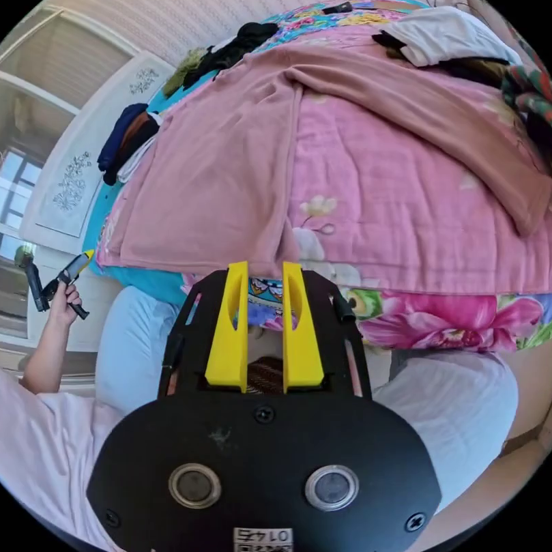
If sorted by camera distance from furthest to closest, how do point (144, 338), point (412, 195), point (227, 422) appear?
point (144, 338) → point (412, 195) → point (227, 422)

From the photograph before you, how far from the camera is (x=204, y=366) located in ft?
0.205

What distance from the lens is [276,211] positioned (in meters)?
0.198

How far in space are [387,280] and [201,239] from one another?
22.8 cm

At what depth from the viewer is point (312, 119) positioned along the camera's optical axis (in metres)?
0.210

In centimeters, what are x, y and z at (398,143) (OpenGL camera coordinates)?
(13.6, 14.0, -15.2)

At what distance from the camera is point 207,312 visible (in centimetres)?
8.1

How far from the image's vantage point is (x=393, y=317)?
0.169 metres

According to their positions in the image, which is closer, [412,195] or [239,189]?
[412,195]

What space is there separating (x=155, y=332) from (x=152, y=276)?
122 millimetres

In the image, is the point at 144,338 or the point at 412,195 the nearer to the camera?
the point at 412,195

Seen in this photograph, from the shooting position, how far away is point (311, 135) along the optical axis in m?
0.208

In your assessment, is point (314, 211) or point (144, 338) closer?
point (314, 211)

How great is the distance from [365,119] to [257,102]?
23.8 cm

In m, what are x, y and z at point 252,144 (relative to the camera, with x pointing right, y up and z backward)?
(-0.034, 0.202, -0.251)

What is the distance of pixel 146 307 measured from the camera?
1.216 feet

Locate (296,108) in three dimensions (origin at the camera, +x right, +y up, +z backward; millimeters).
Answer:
(36, 259, -227)

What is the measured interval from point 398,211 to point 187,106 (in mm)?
714

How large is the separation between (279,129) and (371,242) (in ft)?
0.706

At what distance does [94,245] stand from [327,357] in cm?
104.6

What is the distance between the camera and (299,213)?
19.7 centimetres

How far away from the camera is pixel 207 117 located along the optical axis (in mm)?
358

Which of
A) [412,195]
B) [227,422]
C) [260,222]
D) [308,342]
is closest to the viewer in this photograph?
[227,422]
